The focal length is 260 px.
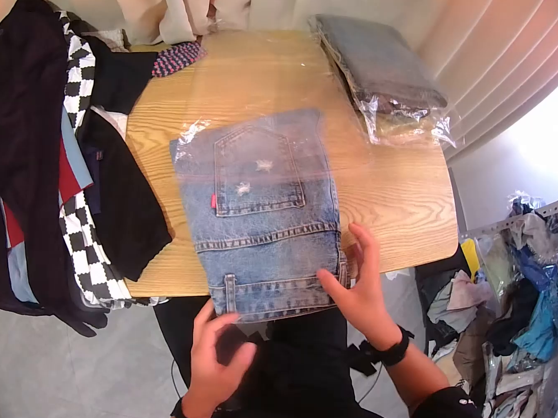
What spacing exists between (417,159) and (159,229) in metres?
0.514

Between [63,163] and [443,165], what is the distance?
0.767 meters

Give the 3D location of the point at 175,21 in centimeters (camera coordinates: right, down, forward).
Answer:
(-18.9, -36.9, 36.5)

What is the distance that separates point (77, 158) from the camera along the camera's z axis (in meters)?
0.327

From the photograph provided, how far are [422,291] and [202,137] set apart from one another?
1.213m

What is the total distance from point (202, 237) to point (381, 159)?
361 mm

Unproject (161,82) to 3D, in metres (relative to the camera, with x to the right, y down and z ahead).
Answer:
(-0.240, -0.270, 0.446)

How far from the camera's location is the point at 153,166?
0.392m

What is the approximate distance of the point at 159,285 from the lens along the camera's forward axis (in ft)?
1.138

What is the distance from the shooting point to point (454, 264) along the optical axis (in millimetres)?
982

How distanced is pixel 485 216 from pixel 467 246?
2.436ft

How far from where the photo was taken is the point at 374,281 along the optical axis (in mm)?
315

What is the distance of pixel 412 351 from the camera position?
29.7cm

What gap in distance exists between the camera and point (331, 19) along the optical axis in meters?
0.449

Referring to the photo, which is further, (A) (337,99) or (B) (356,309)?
(A) (337,99)

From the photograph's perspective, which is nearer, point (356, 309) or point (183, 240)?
point (356, 309)

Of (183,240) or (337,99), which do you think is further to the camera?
(337,99)

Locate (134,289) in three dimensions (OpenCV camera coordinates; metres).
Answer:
(-0.222, 0.127, 0.337)

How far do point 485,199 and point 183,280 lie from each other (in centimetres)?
205.3

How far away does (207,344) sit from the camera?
10.96 inches

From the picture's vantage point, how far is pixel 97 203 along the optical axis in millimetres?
342

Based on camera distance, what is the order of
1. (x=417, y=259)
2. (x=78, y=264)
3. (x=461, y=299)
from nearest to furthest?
(x=78, y=264) → (x=417, y=259) → (x=461, y=299)

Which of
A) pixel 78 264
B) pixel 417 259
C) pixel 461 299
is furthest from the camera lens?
pixel 461 299
